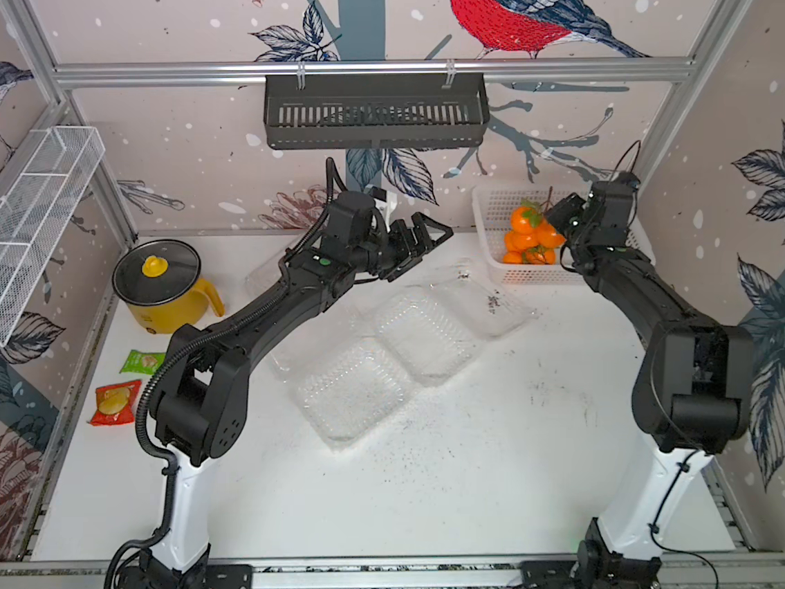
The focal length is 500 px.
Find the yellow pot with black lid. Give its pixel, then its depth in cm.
(163, 288), 105.0 cm
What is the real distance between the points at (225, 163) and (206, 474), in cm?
73.7
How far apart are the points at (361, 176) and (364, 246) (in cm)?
44.8
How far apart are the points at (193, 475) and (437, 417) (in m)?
0.501
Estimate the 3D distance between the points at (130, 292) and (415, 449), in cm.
65.0
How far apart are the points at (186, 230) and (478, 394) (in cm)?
79.5
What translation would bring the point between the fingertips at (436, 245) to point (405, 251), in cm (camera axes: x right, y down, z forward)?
-6.3, 1.5, -8.7
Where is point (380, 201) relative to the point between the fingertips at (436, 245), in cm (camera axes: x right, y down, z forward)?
-9.8, -7.1, -2.5
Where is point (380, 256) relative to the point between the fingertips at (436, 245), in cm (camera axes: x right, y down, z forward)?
-10.3, 2.2, -8.8
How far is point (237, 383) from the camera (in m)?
0.521
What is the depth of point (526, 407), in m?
0.941
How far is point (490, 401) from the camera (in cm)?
95.0
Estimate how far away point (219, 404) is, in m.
0.523
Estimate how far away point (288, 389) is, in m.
0.927
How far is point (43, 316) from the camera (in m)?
0.949
